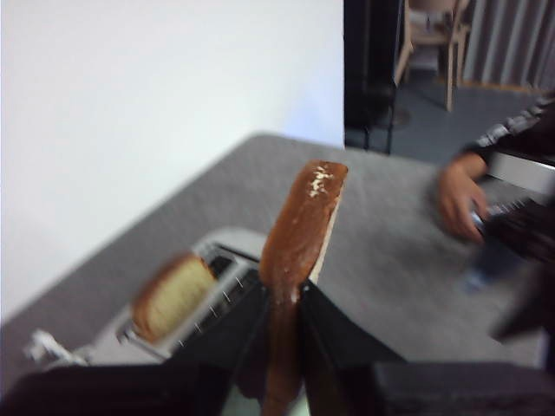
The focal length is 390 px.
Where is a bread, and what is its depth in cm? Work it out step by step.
Position in the image: (172, 295)
Opposite edges: (136, 330), (204, 262)
Apparent size = sqrt((204 - 136)^2 + (330 - 262)^2) = 96 px
True size: about 10.2 cm
Depth = focal length * true size / apparent size = 390 * 10.2 / 96 = 41.4 cm
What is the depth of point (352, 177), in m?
0.940
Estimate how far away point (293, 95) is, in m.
1.331
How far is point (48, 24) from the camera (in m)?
0.614
